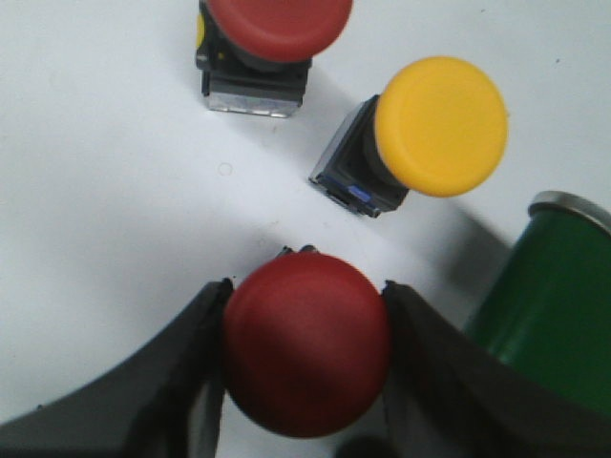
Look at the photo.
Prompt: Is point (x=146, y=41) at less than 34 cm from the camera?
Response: Yep

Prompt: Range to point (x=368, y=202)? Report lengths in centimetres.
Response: 17.5

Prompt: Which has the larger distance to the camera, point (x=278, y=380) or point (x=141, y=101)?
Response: point (x=141, y=101)

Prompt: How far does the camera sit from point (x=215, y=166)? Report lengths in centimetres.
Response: 18.7

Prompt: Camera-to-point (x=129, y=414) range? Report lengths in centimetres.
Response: 6.4

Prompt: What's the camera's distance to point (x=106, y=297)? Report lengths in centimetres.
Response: 17.6

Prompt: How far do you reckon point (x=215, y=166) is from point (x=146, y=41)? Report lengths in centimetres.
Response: 5.5

